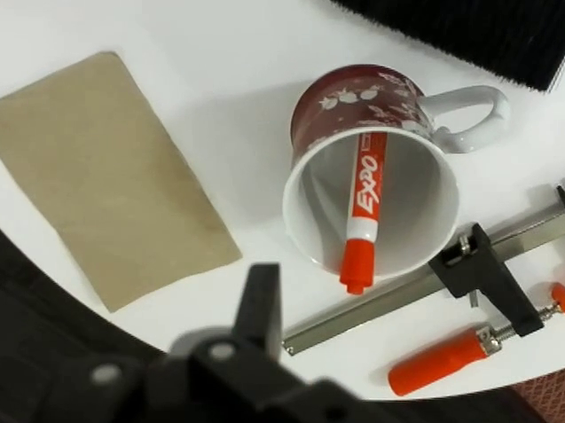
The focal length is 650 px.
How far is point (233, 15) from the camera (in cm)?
36.7
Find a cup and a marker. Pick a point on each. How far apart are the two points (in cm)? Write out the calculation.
Cup: at (364, 98), depth ~ 34.8 cm
Marker: at (356, 273), depth ~ 35.3 cm
Gap in the image plane ~ 9.4 cm
Depth gap = 35.3 - 34.8 = 0.5 cm
Total distance = sqrt(gap in the image plane**2 + depth gap**2) = sqrt(9.4**2 + 0.5**2) = 9.4 cm
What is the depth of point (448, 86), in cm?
39.8
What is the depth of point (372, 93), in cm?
35.3
